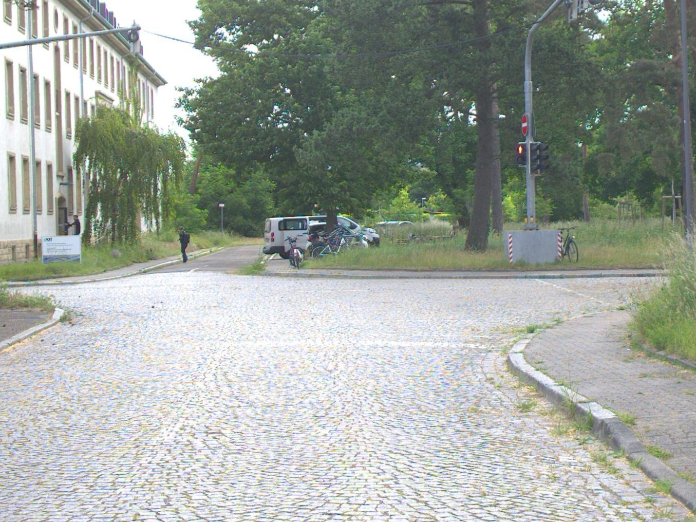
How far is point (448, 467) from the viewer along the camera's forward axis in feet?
33.4

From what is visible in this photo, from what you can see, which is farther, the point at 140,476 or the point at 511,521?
the point at 140,476

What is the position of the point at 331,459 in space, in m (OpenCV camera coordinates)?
(-0.10, 1.25, 10.61)

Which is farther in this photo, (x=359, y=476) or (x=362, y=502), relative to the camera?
(x=359, y=476)

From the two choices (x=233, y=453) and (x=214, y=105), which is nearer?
(x=233, y=453)

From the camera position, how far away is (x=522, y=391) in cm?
1501

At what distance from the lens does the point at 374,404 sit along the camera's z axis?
44.9 ft

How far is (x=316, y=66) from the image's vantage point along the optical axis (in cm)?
6267

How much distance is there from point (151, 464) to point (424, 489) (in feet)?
6.79

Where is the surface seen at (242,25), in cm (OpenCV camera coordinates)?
(-419, -935, 6653)

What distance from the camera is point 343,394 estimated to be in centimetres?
1473

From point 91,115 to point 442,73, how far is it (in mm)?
30386

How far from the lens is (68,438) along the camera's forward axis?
11.9 m

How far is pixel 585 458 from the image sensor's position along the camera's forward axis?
430 inches

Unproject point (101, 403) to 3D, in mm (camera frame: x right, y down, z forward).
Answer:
(-2079, 1198, 14100)

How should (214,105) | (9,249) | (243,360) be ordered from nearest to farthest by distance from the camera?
1. (243,360)
2. (9,249)
3. (214,105)

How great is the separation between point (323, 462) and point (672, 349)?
686 cm

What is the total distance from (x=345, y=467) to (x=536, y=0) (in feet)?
149

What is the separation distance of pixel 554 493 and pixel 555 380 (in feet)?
18.6

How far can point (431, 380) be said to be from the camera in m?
16.0

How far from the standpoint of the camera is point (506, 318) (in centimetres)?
2506

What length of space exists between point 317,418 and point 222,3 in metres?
53.1

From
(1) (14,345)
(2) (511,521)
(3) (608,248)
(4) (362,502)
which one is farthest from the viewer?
(3) (608,248)
